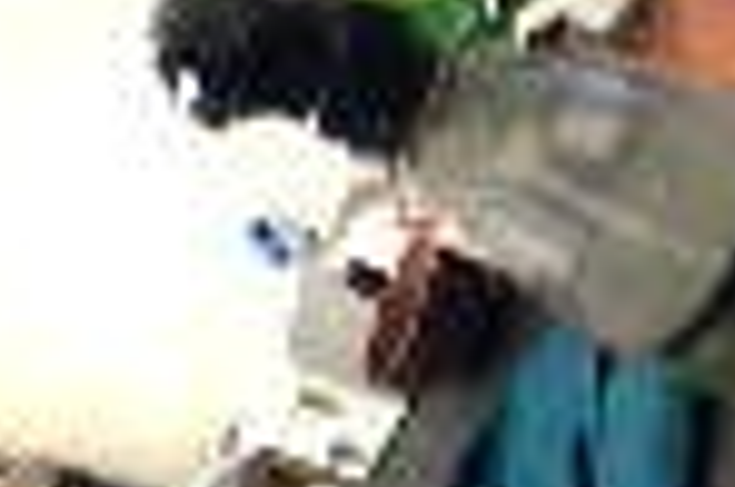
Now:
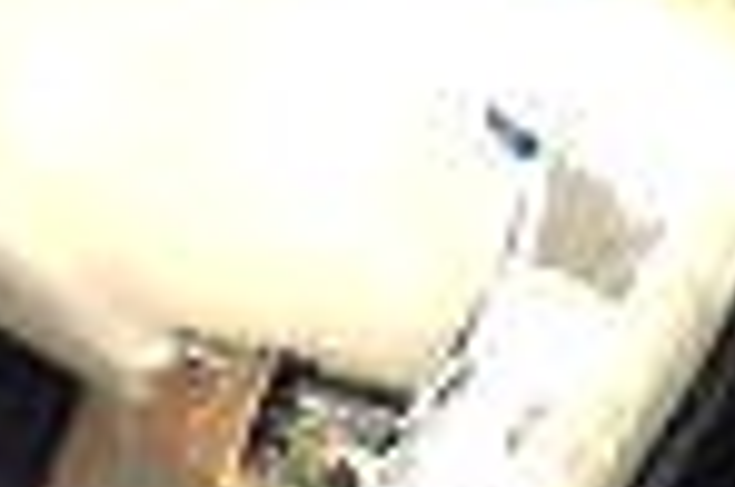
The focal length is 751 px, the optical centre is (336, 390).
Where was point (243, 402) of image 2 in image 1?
out of view
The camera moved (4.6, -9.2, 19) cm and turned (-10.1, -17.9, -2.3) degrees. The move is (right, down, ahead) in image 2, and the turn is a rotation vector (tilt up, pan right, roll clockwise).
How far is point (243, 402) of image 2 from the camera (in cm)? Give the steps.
In image 1: out of view, so can't triangulate
Depth by eye: about 267.2 cm
